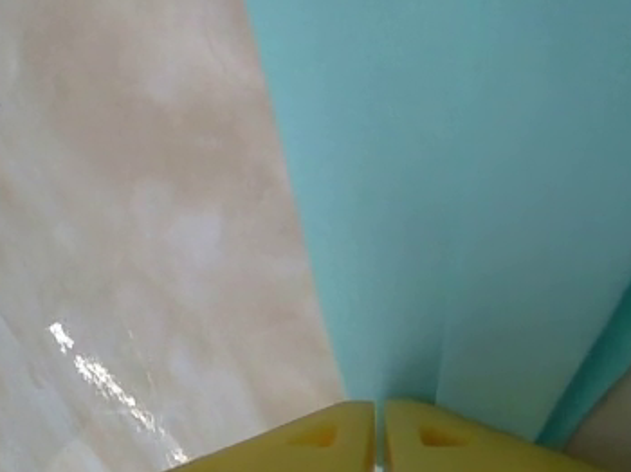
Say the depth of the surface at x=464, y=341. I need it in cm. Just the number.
8.5
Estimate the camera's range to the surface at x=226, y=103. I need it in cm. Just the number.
10.1
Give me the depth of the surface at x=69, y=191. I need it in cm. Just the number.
13.3
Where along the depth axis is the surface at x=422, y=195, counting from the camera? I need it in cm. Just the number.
8.4
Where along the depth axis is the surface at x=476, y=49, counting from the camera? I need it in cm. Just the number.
7.4
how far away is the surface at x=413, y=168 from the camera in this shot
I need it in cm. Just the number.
8.4
